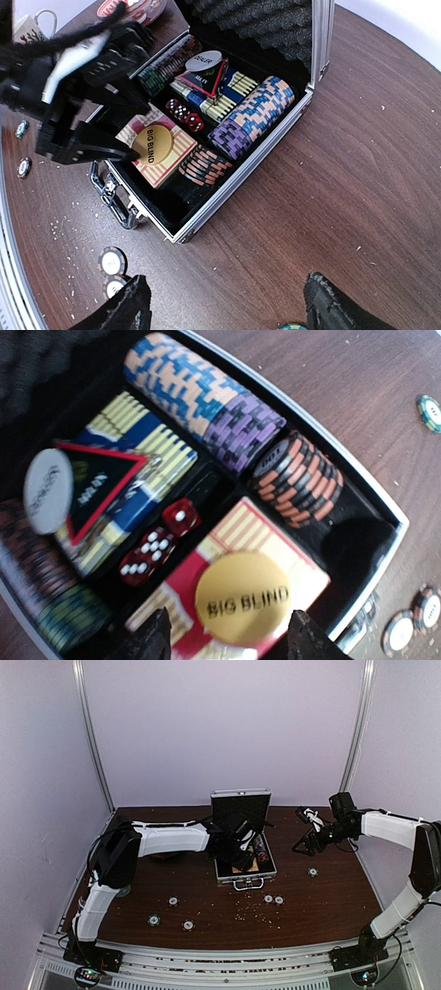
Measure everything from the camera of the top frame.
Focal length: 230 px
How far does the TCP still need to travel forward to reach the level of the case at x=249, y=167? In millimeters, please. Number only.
137
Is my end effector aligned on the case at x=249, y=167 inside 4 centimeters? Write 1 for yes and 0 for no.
1
